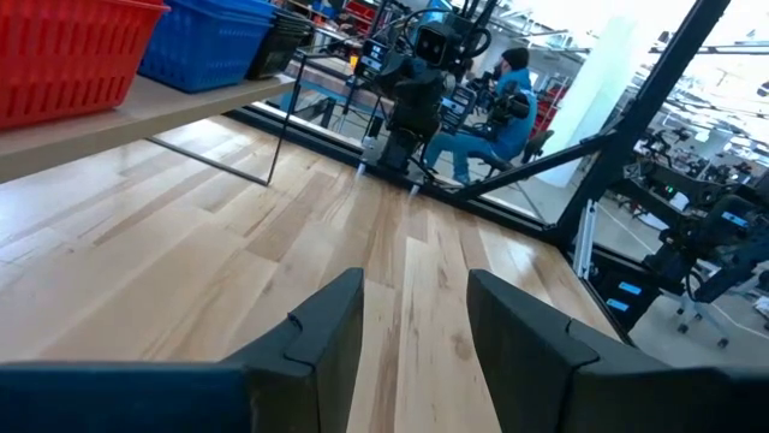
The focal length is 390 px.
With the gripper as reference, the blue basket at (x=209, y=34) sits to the left.
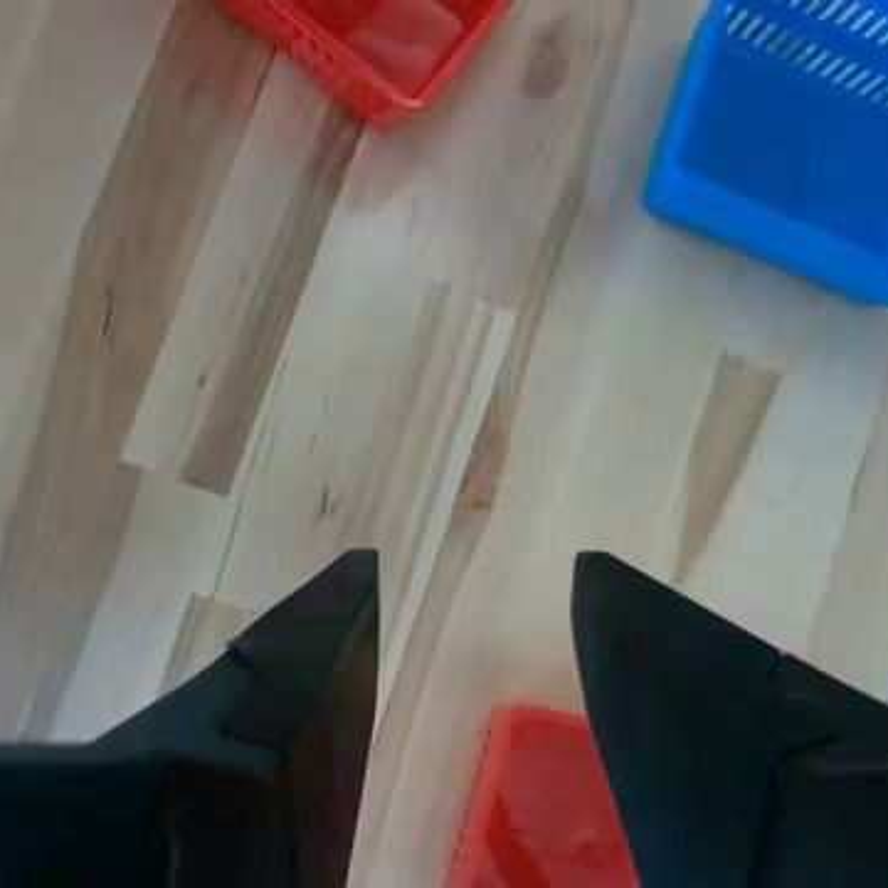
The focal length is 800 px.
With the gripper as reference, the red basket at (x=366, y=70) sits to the left.
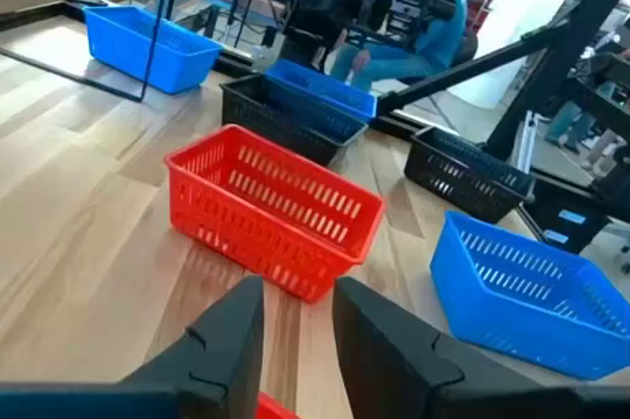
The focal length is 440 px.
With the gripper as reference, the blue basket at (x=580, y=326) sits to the right.
